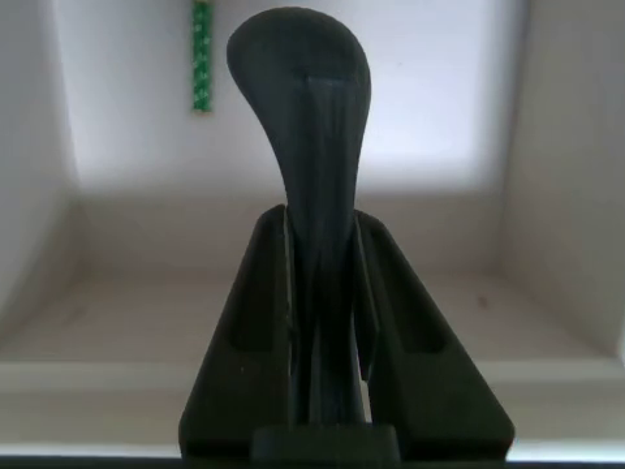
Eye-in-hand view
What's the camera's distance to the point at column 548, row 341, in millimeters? 249 millimeters
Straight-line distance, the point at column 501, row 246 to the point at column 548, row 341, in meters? 0.106 meters
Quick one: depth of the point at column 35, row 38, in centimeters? 26.3 centimeters
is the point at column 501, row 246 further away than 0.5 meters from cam no
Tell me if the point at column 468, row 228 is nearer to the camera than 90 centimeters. yes
